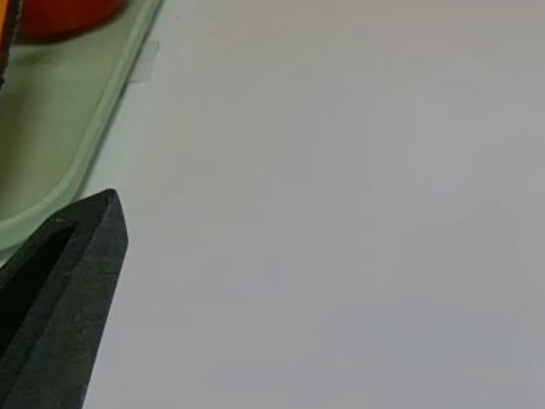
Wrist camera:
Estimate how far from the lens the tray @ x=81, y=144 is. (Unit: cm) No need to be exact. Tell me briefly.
The camera sees the tray @ x=81, y=144 at a depth of 30 cm.
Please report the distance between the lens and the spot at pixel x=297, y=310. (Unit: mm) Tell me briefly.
In this image, the depth of the spot at pixel x=297, y=310 is roughly 245 mm.
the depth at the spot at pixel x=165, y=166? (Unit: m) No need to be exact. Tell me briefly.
In camera coordinates, the spot at pixel x=165, y=166 has a depth of 0.30 m.
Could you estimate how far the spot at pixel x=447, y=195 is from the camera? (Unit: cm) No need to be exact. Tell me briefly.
The distance between the lens and the spot at pixel x=447, y=195 is 28 cm.
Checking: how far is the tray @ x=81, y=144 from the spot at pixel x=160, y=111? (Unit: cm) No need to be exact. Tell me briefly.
The tray @ x=81, y=144 and the spot at pixel x=160, y=111 sit about 4 cm from each other.
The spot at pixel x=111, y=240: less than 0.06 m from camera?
No.
